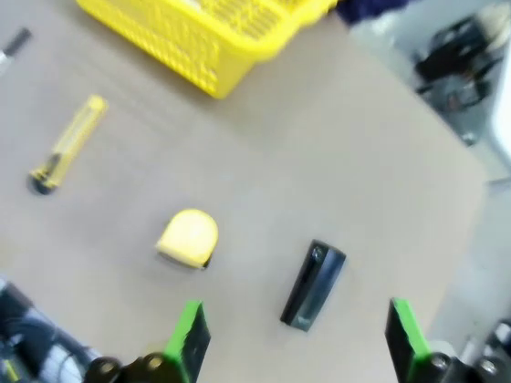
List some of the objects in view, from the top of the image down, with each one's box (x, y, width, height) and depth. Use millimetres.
1. yellow utility knife: [30, 95, 78, 99]; 323 mm
2. black stapler: [280, 240, 66, 91]; 385 mm

